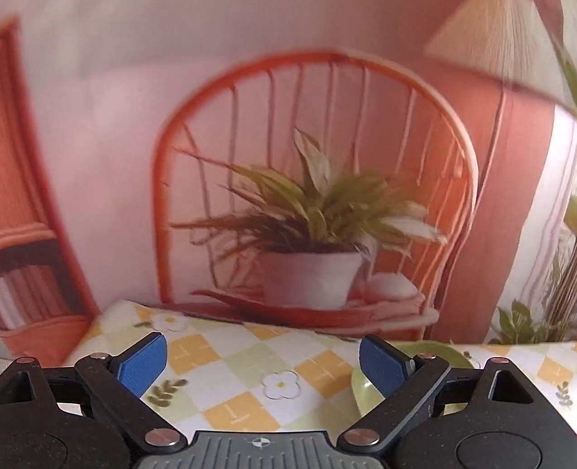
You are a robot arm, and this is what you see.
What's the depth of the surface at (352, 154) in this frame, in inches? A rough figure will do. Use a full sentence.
In this image, the depth of the surface at (352, 154) is roughly 14 in.
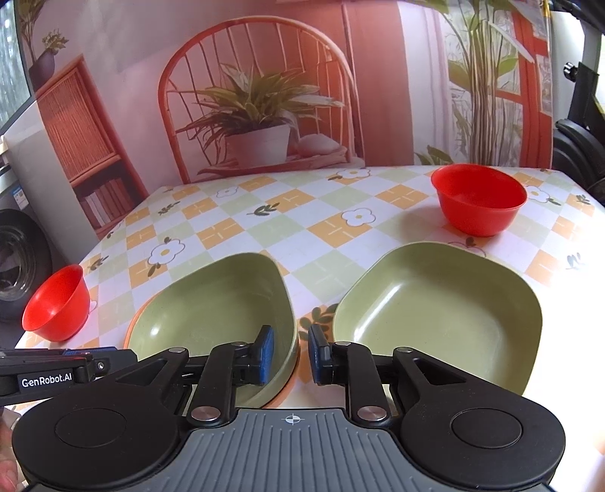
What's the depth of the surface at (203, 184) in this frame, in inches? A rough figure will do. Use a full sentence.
In this image, the depth of the surface at (203, 184) is roughly 22 in.
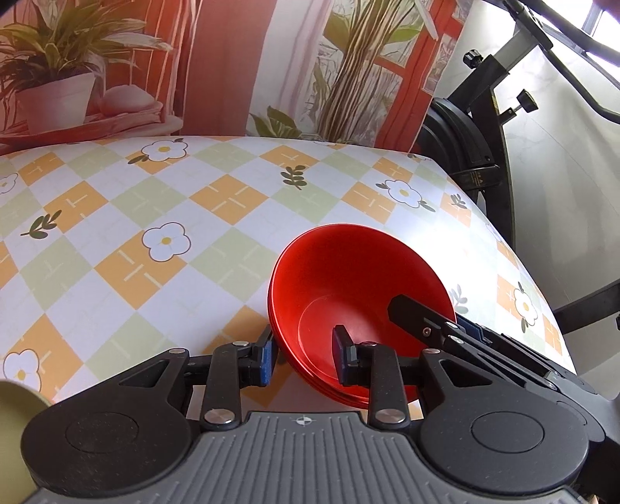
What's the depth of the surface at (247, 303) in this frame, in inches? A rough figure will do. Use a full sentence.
In this image, the depth of the surface at (247, 303) is roughly 8 in.
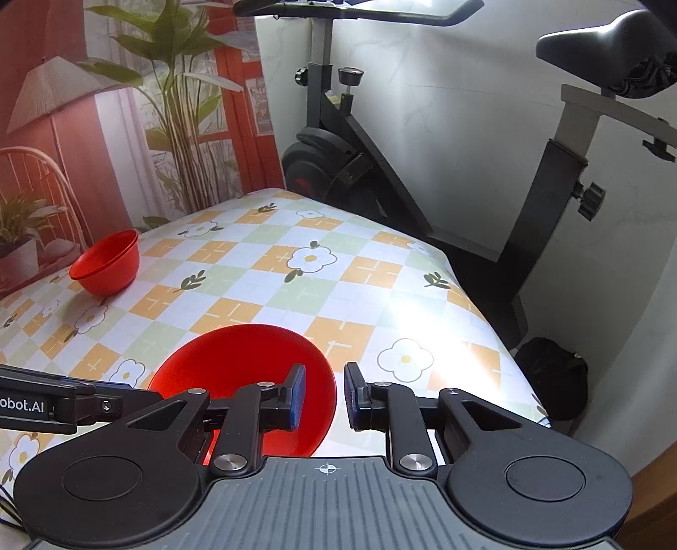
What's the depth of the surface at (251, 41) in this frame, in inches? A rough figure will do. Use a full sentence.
In this image, the depth of the surface at (251, 41) is roughly 22 in.
